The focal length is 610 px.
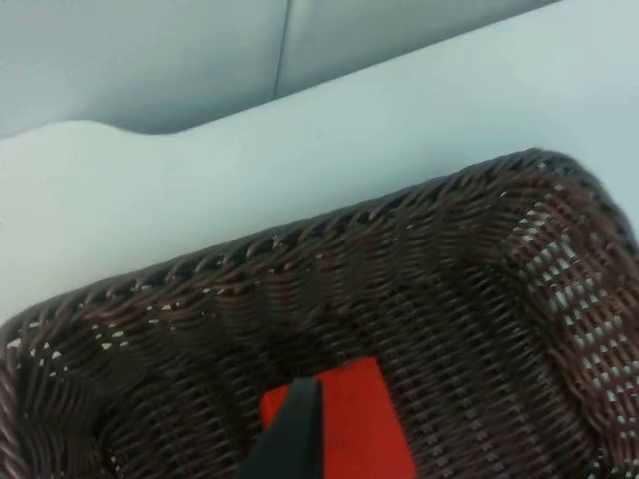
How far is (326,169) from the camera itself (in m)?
0.354

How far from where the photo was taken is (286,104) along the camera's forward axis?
1.192 feet

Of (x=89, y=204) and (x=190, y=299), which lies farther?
(x=89, y=204)

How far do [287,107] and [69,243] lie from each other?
14.4 centimetres

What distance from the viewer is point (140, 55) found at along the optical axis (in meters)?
0.319

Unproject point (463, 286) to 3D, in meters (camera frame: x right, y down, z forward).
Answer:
(0.075, 0.020, 0.330)

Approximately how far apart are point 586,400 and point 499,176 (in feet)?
0.409

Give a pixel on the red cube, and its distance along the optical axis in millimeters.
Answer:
(354,420), 243 millimeters

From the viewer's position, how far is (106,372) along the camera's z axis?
26.9cm

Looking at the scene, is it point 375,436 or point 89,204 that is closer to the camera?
point 375,436

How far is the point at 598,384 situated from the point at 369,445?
0.139 m

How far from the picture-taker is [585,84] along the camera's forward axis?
0.408m

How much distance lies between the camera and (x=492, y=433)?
0.306m

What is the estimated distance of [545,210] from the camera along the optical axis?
0.309m

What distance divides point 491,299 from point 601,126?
0.511 feet

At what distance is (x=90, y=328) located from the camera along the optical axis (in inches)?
9.67

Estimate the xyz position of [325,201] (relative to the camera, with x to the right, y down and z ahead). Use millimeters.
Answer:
(1, -28, 348)

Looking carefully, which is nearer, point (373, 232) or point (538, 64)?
point (373, 232)
